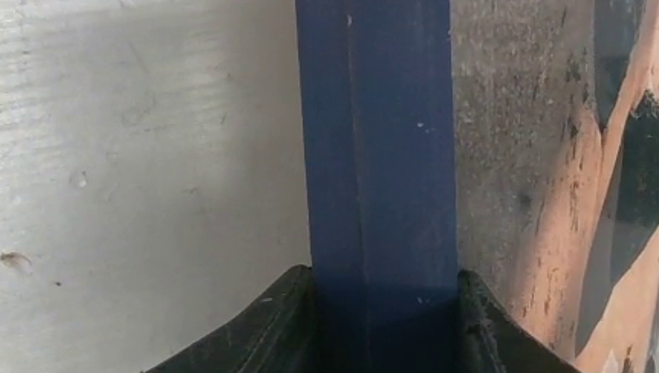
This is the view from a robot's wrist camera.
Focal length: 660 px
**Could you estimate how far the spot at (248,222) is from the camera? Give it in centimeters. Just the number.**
18.6

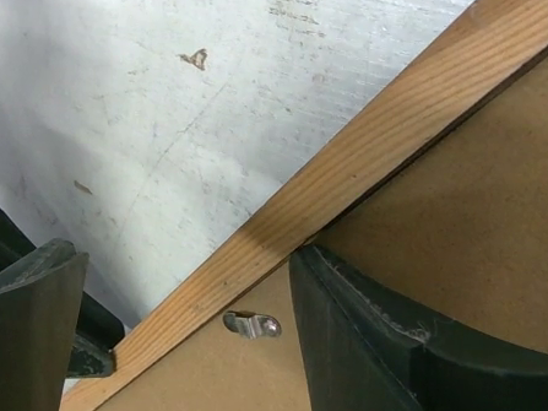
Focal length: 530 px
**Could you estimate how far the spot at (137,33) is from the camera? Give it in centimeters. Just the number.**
17.6

